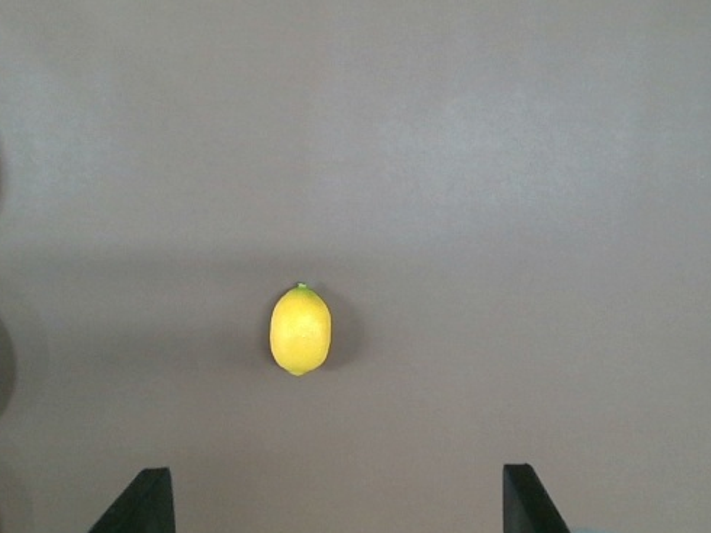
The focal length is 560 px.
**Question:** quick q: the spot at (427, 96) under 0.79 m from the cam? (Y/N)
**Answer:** Y

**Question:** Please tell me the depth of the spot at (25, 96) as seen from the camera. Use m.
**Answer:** 0.595 m

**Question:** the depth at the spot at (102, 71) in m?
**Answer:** 0.588 m

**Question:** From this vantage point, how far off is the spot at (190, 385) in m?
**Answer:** 0.625 m

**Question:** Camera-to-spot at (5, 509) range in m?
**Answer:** 0.654 m

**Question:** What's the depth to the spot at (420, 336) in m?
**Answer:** 0.604 m

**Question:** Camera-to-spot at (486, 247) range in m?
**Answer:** 0.588 m

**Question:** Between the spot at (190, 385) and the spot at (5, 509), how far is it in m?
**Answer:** 0.268 m

